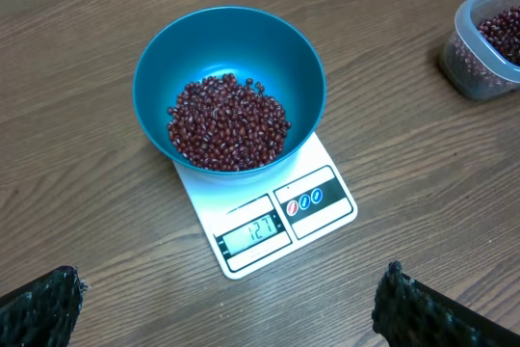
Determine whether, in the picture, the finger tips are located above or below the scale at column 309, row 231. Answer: Below.
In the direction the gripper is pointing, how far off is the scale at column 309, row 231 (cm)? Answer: 18.8 cm.
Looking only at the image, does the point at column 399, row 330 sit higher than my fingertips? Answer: No.
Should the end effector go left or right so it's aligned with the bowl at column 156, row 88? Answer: Left.
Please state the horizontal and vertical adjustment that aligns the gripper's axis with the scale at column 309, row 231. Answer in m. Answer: 0.078 m to the right and 0.120 m down.
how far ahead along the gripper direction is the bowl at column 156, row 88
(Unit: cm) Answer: 23.9 cm.
